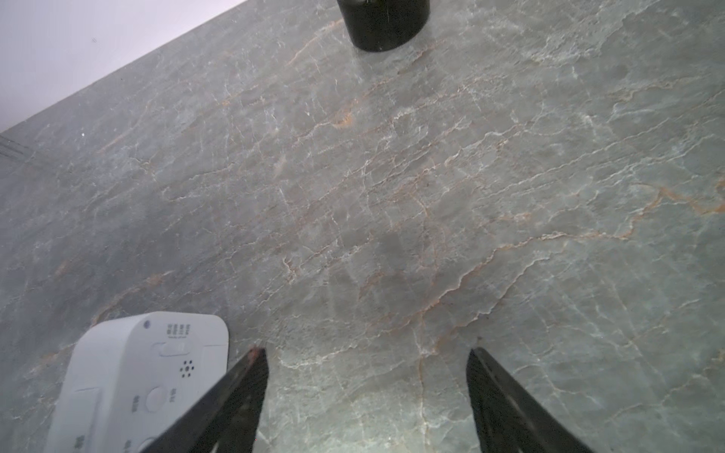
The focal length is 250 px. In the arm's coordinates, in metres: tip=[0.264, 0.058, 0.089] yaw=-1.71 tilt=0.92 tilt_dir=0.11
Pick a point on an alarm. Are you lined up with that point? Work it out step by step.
Alarm: pixel (137, 381)
Going straight down, the gripper lands at: (403, 355)
Offset right in the picture ≈ -0.135 m
Offset up in the picture ≈ -0.012 m
Picture right, in the arm's axes = (cos(yaw), sin(yaw)) = (cos(-1.71), sin(-1.71)) = (-0.139, -0.990)
Picture up, in the arm's axes = (-sin(yaw), cos(yaw)) = (0.990, -0.139)
Move = offset right × picture right + offset up × picture up = -0.135 × (-0.139, -0.990) + (-0.012) × (0.990, -0.139) = (0.007, 0.135) m
Goal = tip + move = (0.264, 0.058) + (0.007, 0.135) = (0.271, 0.193) m
Distance to move = √(0.007² + 0.135²) = 0.135 m
Lined up (within 0.02 m)? 0.135 ≥ 0.02, so no
